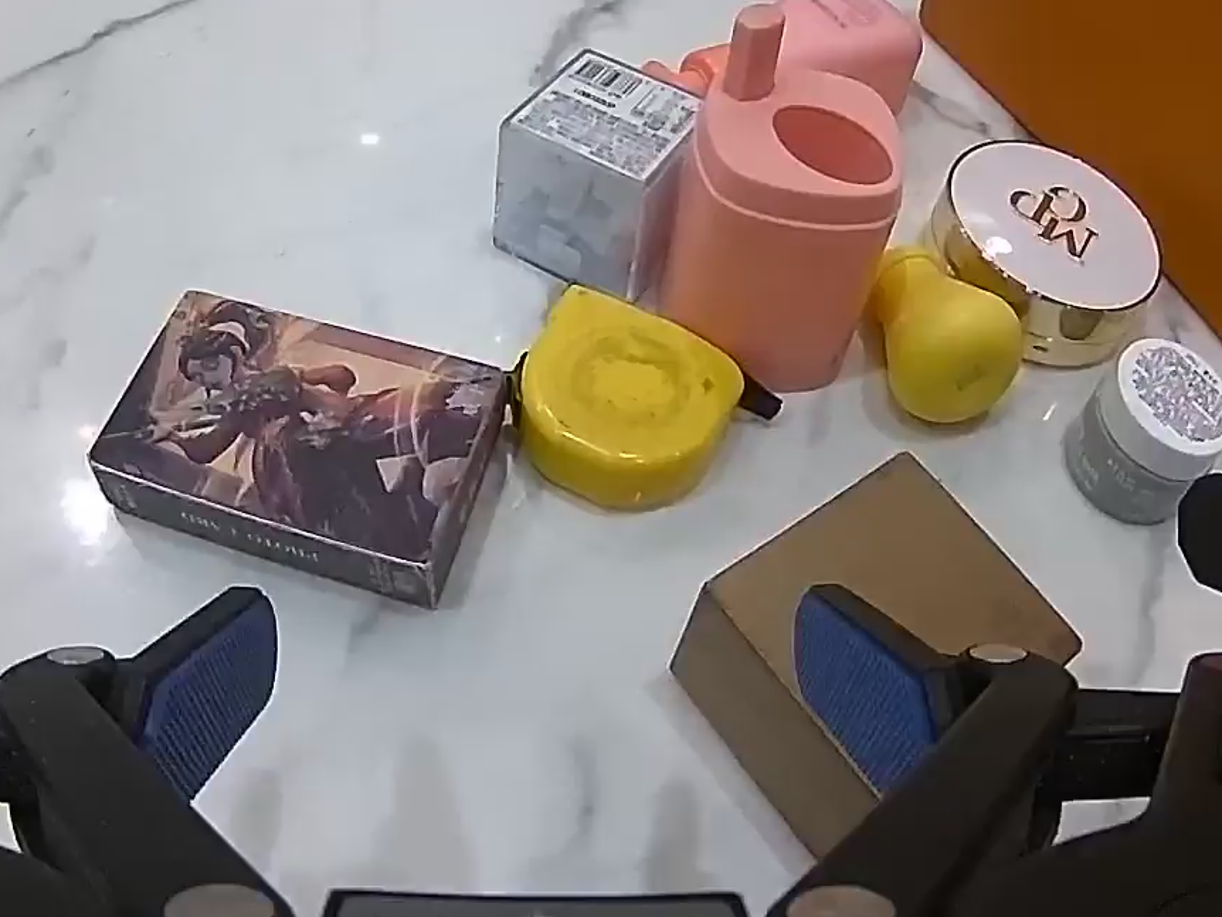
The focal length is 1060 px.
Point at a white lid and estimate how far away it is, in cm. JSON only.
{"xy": [1036, 209], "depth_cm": 27.3}
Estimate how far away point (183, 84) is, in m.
0.339
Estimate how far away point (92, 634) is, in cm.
21.1
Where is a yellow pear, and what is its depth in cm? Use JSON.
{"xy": [950, 336], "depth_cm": 23.5}
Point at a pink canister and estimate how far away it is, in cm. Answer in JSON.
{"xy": [793, 170], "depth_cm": 22.0}
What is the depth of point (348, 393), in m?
0.226
